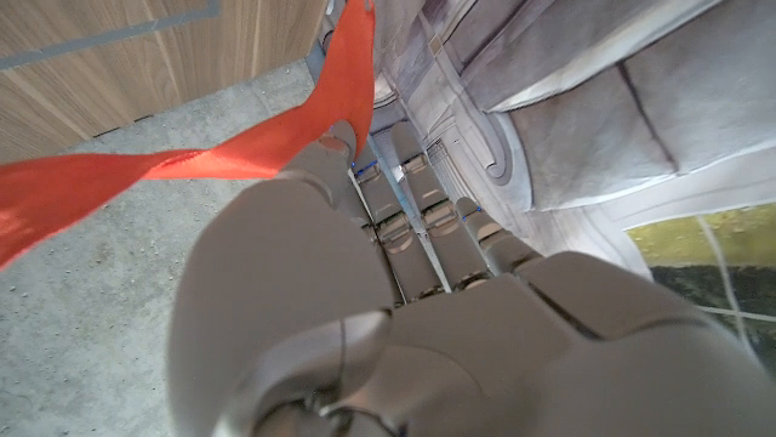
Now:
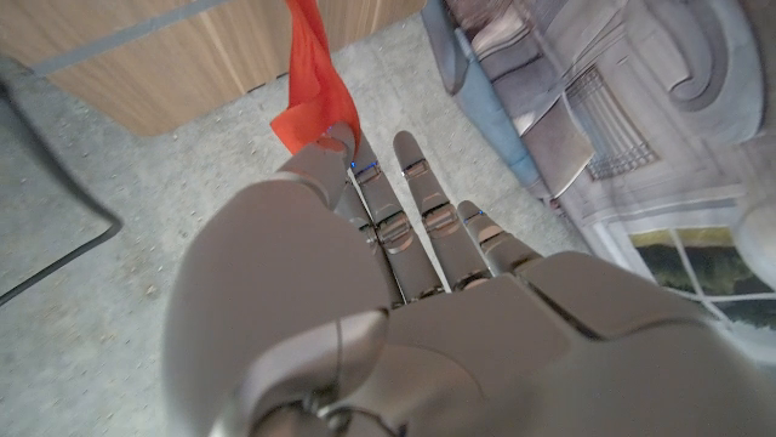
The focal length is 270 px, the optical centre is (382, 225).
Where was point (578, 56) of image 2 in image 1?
[430, 129]
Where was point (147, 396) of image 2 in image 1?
out of view
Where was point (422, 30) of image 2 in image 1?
[307, 76]
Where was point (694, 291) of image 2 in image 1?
hidden
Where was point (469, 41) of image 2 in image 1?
hidden
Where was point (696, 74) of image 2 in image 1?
[498, 162]
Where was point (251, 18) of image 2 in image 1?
[86, 72]
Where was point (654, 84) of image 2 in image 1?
[476, 162]
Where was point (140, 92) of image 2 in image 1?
out of view
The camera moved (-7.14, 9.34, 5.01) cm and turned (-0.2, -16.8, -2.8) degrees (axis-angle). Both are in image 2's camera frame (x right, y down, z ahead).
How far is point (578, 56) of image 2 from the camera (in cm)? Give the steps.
Same point in image 1: (430, 129)
Lens distortion: small, but non-square pixels can throw off triangulation
Depth by eye ~ 48.9 cm
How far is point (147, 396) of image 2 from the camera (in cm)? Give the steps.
Same point in image 1: out of view, so can't triangulate
Depth by eye ~ 52.9 cm
